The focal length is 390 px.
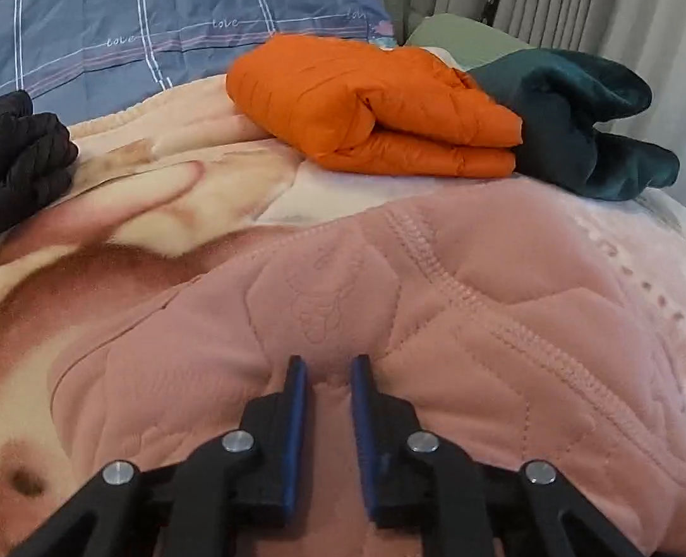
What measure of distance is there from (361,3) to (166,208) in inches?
38.28

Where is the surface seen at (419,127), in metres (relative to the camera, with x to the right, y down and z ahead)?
(0.064, -0.123, 0.297)

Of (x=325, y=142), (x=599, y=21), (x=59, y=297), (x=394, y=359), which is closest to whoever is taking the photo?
(x=394, y=359)

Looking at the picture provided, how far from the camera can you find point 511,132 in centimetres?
32.6

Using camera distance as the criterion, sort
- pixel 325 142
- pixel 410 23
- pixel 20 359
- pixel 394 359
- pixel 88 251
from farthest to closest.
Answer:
pixel 410 23
pixel 325 142
pixel 88 251
pixel 20 359
pixel 394 359

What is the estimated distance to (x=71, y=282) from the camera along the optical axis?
0.21m

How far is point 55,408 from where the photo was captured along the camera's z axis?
105mm

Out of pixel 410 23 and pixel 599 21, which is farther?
pixel 410 23

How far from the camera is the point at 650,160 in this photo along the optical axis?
13.02 inches

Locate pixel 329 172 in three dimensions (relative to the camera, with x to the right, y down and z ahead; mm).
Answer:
(-11, -88, 315)

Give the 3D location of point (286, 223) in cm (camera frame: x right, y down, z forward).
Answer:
(-3.9, -3.8, 26.4)

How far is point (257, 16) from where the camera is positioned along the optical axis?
30.64 inches

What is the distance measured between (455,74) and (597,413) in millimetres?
376

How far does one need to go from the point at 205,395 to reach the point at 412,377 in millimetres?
62

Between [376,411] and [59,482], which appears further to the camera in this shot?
[59,482]

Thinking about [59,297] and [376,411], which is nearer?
[376,411]

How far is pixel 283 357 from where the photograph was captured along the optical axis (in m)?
0.12

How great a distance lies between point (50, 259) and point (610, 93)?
1.840 feet

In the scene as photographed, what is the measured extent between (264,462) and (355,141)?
0.26 metres

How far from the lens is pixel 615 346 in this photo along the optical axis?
99 millimetres

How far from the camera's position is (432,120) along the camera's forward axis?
29.4 cm

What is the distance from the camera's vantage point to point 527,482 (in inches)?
2.53

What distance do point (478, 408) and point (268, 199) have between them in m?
0.22
